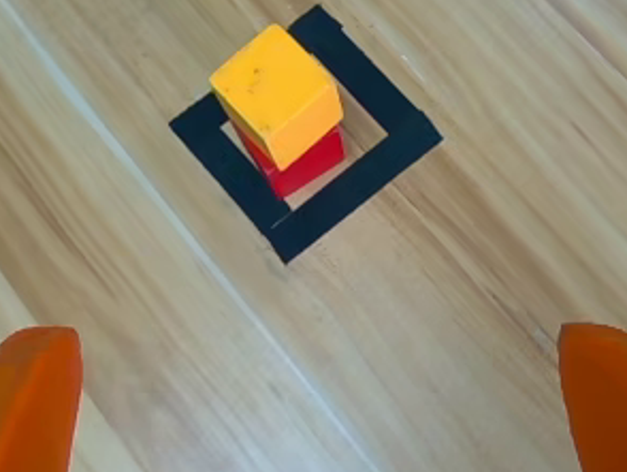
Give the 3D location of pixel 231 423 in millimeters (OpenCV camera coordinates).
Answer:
(-40, 92, 405)

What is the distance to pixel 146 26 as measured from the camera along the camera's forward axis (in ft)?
1.54

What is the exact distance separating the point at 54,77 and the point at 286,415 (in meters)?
0.23

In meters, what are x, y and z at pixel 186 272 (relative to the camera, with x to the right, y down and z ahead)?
(-0.065, 0.019, 0.428)

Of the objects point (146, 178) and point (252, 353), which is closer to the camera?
point (252, 353)

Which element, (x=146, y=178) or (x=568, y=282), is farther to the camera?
(x=146, y=178)

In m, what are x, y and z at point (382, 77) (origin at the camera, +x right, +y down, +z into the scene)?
(0.036, -0.081, 0.445)

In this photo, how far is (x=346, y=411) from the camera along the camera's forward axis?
1.312ft

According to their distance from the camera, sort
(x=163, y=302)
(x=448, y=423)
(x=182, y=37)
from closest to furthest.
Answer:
(x=448, y=423) → (x=163, y=302) → (x=182, y=37)

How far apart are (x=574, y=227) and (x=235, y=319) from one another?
172 mm

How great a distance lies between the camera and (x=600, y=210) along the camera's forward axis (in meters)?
0.41

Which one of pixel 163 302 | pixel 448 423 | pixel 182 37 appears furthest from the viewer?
pixel 182 37

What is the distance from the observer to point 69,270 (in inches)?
17.18

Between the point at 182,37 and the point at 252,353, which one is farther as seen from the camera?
the point at 182,37

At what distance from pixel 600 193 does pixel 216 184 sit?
0.19m

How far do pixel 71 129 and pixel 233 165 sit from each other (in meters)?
0.09

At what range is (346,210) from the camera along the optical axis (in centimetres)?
42.7

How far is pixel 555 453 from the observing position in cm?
38.3

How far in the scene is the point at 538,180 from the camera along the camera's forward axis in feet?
1.38

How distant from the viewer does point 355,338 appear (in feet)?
1.34

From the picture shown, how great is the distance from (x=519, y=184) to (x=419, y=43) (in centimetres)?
9.2

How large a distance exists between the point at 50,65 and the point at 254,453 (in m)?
0.24

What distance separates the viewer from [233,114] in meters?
0.37
